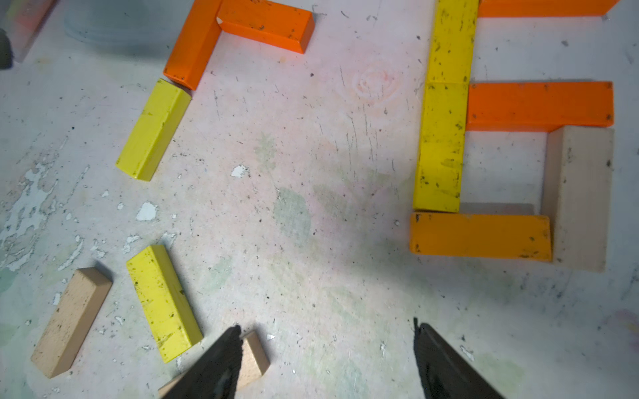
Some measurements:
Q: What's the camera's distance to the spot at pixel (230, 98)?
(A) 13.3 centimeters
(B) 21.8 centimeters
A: (B)
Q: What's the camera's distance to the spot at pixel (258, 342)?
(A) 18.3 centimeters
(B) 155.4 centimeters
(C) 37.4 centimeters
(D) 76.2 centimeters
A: (A)
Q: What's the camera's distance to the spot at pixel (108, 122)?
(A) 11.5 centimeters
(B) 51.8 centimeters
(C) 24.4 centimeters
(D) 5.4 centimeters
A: (C)
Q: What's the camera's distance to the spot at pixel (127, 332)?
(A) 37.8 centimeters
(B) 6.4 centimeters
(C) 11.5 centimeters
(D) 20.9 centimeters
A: (D)
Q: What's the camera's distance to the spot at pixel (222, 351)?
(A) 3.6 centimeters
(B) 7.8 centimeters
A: (B)
